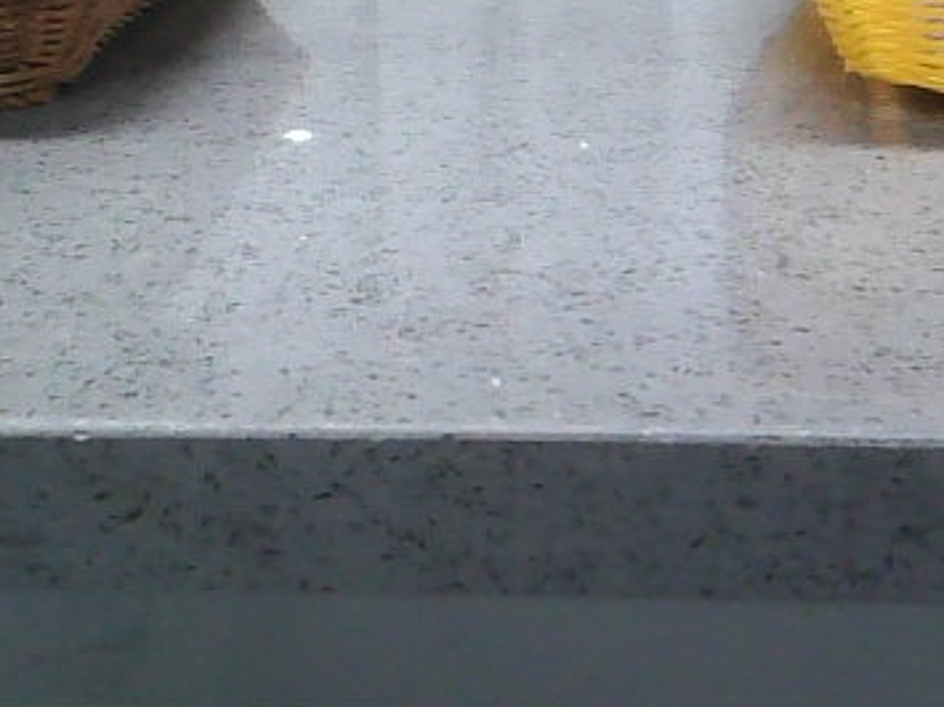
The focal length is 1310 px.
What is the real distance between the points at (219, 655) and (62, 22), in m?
0.203
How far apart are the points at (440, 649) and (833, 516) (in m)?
0.097
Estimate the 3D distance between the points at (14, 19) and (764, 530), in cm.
26.7
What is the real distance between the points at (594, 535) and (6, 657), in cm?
14.2
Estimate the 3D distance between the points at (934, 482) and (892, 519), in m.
0.011
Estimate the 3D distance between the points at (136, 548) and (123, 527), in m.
0.006
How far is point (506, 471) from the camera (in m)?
0.253
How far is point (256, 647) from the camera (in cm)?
29.5
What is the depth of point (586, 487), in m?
0.254
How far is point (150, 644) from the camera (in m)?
0.296
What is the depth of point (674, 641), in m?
0.293
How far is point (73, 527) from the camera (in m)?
0.260
